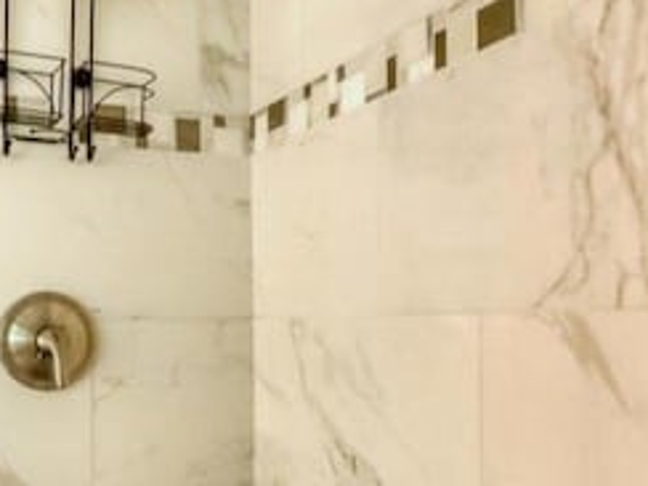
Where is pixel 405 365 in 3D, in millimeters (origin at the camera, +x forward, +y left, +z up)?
(1074, -103, -174)

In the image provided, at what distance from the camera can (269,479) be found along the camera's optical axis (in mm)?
1392

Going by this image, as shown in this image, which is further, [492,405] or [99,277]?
[99,277]

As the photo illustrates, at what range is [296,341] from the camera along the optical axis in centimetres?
133

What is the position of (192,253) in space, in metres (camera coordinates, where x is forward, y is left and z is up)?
(1.41, 0.26, -0.02)

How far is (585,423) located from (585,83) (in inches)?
13.7

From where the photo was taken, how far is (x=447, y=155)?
3.40ft

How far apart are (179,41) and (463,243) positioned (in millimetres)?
737

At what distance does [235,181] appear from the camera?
1469 mm

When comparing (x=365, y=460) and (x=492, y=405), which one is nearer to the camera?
(x=492, y=405)

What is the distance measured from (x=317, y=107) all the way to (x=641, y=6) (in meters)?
0.58

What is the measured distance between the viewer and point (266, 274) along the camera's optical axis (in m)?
1.43

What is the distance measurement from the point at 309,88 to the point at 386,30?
207 millimetres

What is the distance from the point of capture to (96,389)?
1.29m

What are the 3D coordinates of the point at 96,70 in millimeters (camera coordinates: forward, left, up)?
(1347, 419, 313)

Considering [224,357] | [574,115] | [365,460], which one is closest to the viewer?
[574,115]

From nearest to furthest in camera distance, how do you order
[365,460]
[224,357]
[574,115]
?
[574,115] → [365,460] → [224,357]

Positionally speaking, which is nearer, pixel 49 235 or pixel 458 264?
pixel 458 264

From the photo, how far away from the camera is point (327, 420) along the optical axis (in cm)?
123

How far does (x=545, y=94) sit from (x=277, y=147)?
601 mm

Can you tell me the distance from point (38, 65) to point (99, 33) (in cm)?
13

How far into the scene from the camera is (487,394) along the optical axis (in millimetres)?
942

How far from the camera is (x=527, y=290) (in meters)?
0.90
